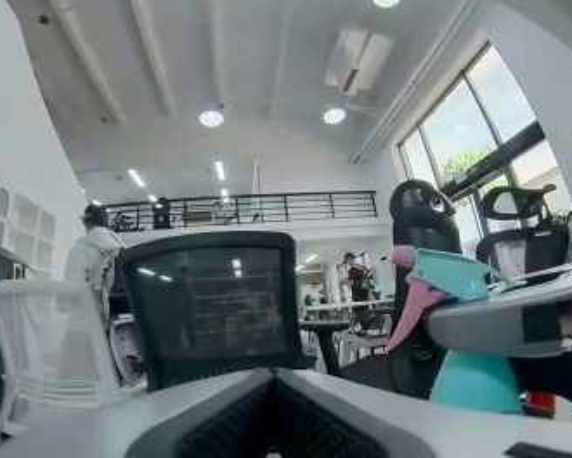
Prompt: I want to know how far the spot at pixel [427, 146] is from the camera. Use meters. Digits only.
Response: 5.151

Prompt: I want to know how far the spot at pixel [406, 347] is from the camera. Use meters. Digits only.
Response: 0.721

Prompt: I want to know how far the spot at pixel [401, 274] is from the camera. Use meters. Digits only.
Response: 0.734

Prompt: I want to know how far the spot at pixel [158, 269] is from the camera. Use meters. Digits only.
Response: 0.616

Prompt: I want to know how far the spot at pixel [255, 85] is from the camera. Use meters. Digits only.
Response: 5.409

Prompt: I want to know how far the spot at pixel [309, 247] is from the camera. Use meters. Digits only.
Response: 5.925

